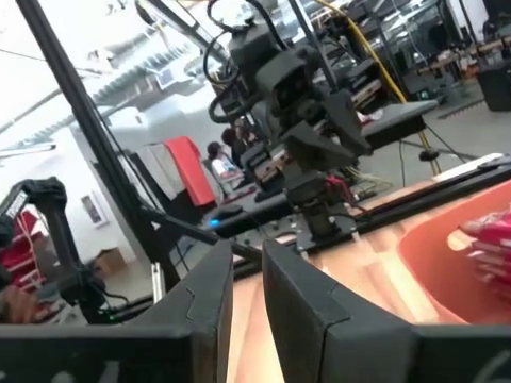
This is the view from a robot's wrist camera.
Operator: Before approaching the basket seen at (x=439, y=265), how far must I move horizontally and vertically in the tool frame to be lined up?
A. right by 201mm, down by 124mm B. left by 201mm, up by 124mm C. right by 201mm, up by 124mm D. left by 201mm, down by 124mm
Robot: A. right by 201mm, down by 124mm
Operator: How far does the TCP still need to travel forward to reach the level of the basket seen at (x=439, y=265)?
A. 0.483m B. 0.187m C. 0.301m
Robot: B. 0.187m
